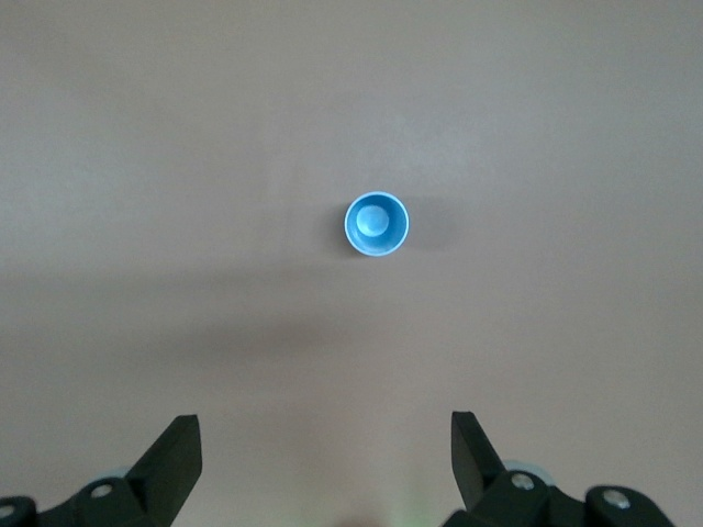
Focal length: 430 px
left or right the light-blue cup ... right
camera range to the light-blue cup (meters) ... 0.576
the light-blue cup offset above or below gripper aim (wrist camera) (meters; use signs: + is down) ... -0.069
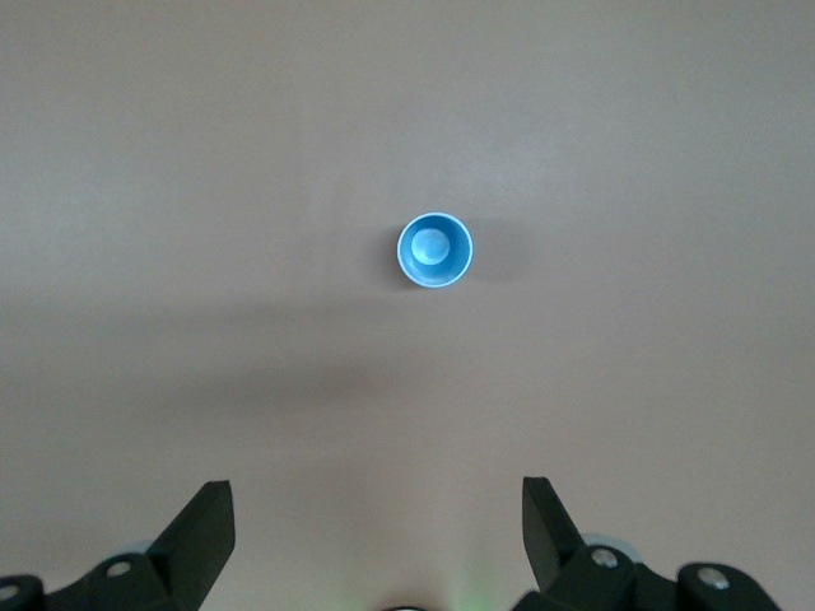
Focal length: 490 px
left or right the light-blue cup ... right
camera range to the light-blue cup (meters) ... 0.575
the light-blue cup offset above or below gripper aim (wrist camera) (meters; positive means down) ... -0.080
